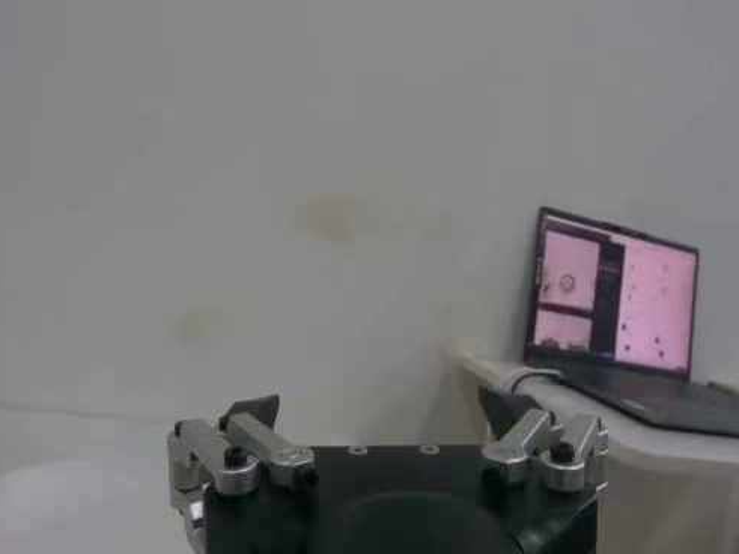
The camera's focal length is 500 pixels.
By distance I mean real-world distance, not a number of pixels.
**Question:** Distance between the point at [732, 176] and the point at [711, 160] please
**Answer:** 6 centimeters

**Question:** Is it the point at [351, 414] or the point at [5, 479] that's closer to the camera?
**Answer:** The point at [5, 479]

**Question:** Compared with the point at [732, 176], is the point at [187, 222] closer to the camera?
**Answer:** Yes

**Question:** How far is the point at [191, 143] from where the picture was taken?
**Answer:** 66 centimeters

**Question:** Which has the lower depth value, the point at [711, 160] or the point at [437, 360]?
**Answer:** The point at [437, 360]

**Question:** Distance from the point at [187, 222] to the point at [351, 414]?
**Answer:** 37 centimeters

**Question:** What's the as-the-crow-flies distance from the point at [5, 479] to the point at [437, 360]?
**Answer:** 56 centimeters

